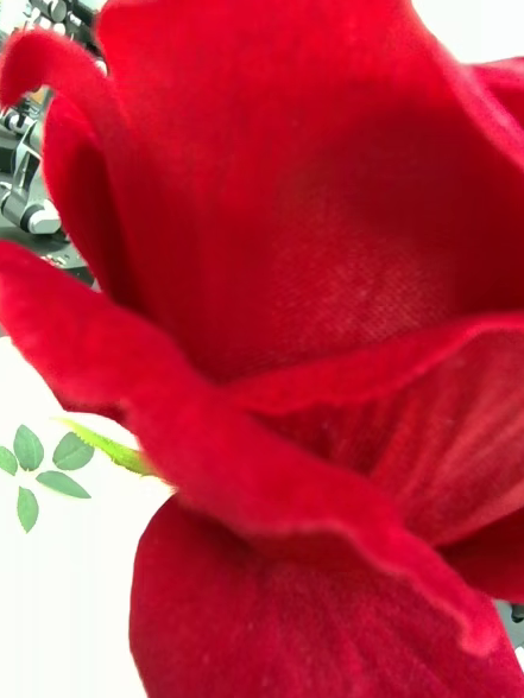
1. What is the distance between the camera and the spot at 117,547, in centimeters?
About 45.5 centimeters from the camera.
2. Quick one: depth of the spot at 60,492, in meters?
0.467 meters, roughly.
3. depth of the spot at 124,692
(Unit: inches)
I'd estimate 14.0 inches.
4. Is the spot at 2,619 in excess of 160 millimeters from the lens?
yes
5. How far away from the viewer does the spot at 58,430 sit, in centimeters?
The camera is 53.6 centimeters from the spot at 58,430.
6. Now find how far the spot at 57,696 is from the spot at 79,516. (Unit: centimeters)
Just about 15.7 centimeters.
